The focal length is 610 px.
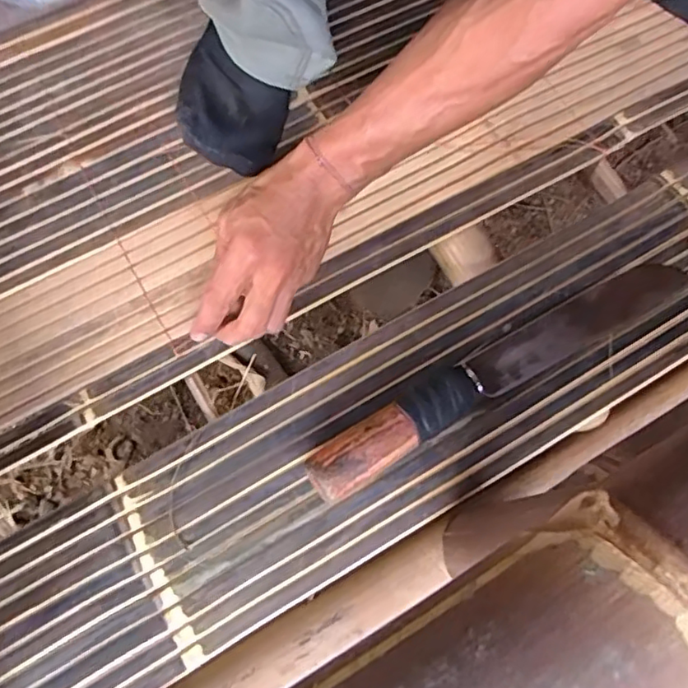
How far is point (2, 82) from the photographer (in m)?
0.546

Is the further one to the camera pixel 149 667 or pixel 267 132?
pixel 267 132

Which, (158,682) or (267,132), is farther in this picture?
(267,132)

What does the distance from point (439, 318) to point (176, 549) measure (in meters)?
0.262

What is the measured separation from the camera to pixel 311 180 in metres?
0.429

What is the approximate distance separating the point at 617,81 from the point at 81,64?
1.620 feet

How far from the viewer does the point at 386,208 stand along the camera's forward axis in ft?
1.711

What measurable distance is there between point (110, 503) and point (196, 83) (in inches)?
13.47

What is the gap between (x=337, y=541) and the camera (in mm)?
432

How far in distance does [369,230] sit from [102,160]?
9.28 inches

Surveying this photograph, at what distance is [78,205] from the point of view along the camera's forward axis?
0.514 meters

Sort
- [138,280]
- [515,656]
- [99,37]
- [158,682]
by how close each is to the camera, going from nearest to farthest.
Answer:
[515,656] < [158,682] < [138,280] < [99,37]

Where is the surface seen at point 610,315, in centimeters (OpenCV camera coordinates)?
(21.0, -2.2, 47.9)

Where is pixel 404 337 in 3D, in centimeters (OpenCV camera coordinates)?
(4.8, -0.5, 48.1)

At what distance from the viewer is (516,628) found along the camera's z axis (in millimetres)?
171

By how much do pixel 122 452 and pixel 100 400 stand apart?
334 mm

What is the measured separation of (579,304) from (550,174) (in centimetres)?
12.6

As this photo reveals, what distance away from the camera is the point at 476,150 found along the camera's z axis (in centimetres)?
54.4

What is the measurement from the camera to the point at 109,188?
1.701ft

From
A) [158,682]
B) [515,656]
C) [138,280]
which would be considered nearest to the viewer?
[515,656]

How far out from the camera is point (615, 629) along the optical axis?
0.167m

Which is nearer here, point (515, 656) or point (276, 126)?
point (515, 656)

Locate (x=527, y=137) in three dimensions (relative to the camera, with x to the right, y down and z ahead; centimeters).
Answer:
(16.4, -18.5, 54.7)
